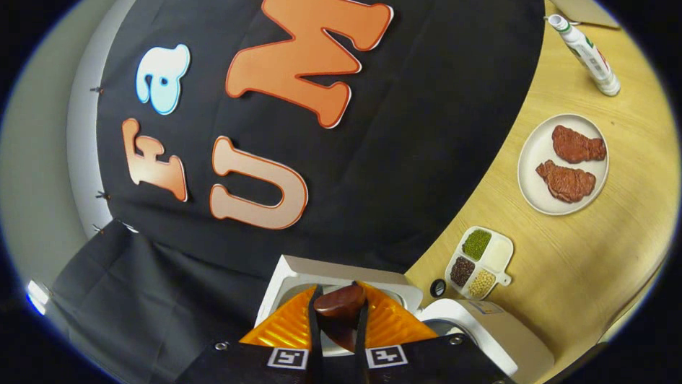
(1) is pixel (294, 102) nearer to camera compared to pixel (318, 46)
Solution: No.
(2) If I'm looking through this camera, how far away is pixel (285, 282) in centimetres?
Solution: Approx. 23.5 centimeters.
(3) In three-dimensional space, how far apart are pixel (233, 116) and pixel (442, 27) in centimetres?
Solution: Approx. 57.7 centimeters.
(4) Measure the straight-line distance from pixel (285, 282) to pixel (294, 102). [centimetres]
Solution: Approx. 44.0 centimeters.
